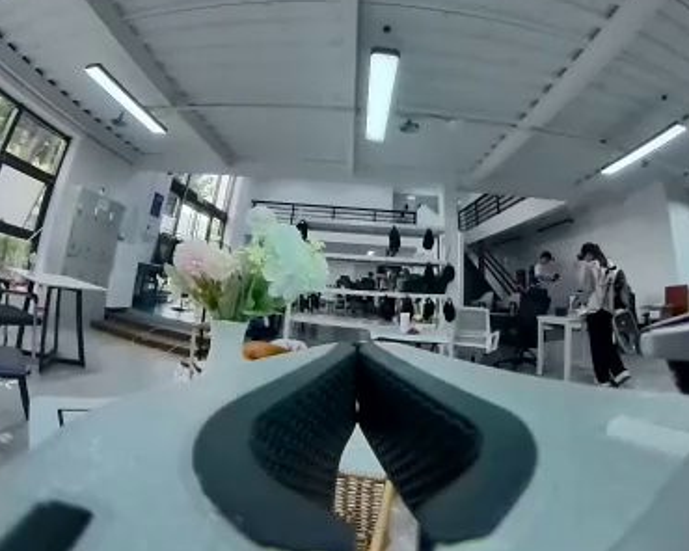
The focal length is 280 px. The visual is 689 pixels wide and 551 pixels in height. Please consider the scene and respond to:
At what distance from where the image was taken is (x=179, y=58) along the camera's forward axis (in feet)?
6.243

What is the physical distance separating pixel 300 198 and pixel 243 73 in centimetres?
274.0

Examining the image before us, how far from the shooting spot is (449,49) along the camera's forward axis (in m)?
1.672

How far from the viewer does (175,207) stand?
4589 mm

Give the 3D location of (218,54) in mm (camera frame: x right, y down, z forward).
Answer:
(-1167, -1891, 1880)

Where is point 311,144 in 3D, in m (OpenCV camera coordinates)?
(-0.455, -1.740, 3.460)

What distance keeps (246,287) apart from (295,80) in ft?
8.655

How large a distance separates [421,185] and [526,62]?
2.379 m

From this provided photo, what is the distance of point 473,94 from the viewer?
7.122 ft

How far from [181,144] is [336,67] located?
2.855 metres

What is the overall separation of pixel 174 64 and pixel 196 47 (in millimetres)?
396

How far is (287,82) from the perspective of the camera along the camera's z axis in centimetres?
225.8

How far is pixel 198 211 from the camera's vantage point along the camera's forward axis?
4.693m

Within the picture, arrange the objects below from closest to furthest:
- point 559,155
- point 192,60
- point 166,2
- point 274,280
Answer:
point 274,280
point 166,2
point 192,60
point 559,155

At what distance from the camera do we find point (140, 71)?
1833mm

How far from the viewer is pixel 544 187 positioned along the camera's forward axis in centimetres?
384.4

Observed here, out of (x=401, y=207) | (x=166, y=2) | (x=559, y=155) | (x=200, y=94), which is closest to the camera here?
(x=166, y=2)

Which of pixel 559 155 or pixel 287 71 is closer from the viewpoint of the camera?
pixel 287 71

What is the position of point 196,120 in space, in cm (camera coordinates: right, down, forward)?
(-186.7, -182.2, 287.7)

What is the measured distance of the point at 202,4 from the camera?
133.6 cm

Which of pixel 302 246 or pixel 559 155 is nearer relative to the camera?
pixel 302 246

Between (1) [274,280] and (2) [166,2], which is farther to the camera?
(2) [166,2]

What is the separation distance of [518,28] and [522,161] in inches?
93.45
